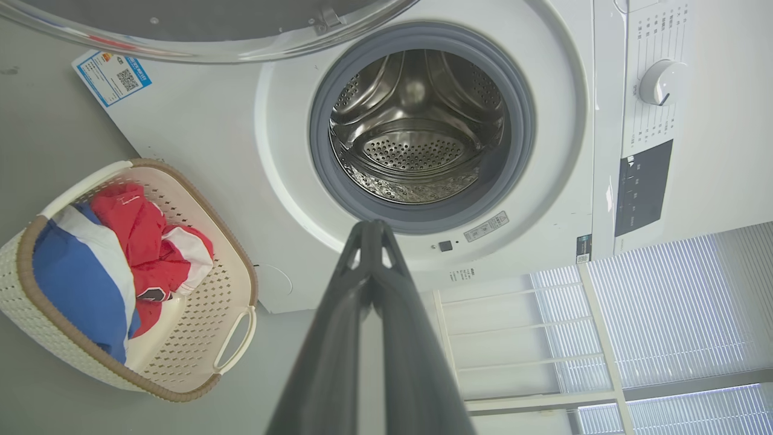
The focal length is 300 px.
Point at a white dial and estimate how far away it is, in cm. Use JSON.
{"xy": [661, 85], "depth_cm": 36.0}
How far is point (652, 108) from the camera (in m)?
0.394
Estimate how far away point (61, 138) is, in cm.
41.2
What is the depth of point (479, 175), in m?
0.494
